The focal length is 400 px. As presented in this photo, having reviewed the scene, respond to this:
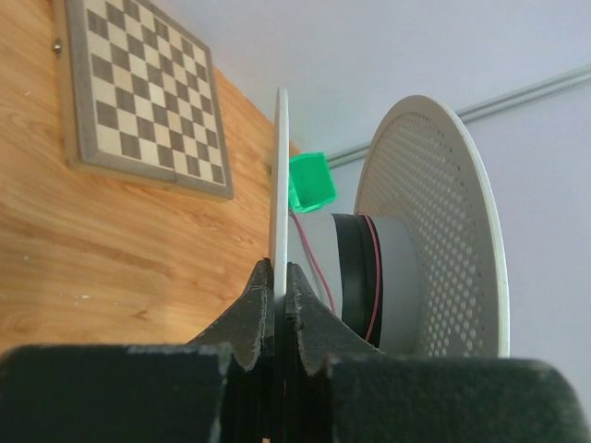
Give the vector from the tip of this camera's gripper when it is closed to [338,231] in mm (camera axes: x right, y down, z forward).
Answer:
(25, -14, 37)

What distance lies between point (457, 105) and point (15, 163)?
90.2 cm

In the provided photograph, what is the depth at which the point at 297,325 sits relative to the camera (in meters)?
0.088

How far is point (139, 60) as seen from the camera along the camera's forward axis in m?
0.537

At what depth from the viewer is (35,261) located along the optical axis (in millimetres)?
365

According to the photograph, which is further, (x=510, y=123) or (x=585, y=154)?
(x=510, y=123)

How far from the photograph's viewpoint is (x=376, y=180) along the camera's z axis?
8.88 inches

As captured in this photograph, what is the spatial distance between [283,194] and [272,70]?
2.435ft

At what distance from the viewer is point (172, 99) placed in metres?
0.577

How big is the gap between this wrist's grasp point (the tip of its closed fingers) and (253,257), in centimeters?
57.5

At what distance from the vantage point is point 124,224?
47.2cm

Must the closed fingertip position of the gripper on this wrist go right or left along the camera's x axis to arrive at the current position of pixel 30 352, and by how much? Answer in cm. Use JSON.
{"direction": "left", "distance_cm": 1.7}

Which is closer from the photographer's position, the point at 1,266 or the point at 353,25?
the point at 1,266

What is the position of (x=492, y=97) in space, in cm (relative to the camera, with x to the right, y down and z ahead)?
(45.6, -28.8, 93.5)

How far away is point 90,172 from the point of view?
440mm

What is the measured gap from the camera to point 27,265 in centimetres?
35.7

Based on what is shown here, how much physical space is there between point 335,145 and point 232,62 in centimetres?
38.4

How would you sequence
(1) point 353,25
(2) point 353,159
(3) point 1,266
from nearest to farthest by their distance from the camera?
1. (3) point 1,266
2. (1) point 353,25
3. (2) point 353,159

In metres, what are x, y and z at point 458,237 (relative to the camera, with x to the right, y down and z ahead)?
(0.056, 0.006, 0.139)

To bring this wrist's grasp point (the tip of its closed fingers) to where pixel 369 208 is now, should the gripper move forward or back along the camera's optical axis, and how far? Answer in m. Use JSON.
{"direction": "forward", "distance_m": 0.081}

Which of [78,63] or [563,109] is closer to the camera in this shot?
[78,63]

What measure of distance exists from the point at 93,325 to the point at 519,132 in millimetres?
923

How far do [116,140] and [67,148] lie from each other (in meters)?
0.057

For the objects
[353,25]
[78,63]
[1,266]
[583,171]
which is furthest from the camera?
[583,171]

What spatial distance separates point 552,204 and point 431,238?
0.821 meters

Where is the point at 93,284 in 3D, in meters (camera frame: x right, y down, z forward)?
(-0.214, 0.067, 0.415)

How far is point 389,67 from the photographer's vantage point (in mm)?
826
